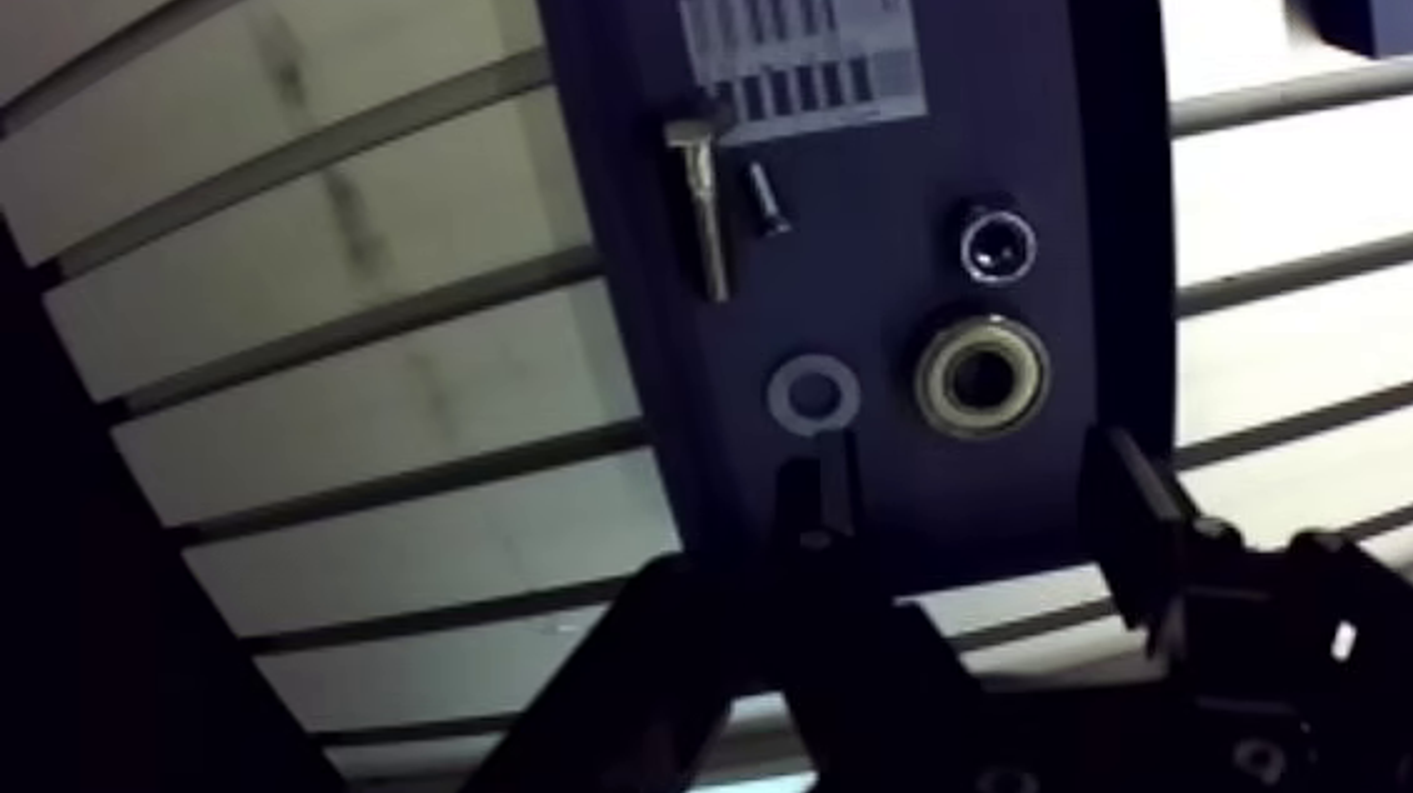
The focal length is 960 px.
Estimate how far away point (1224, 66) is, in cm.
21.2
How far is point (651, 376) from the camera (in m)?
0.217
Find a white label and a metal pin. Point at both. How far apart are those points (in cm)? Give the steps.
White label: at (801, 41), depth ≈ 20.4 cm
Metal pin: at (691, 136), depth ≈ 19.6 cm
Gap across the image ≈ 3.3 cm
Depth gap = 20.4 - 19.6 = 0.8 cm
Total distance = √(gap across the image² + depth gap²) = √(3.3² + 0.8²) = 3.4 cm
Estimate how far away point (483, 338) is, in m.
0.243
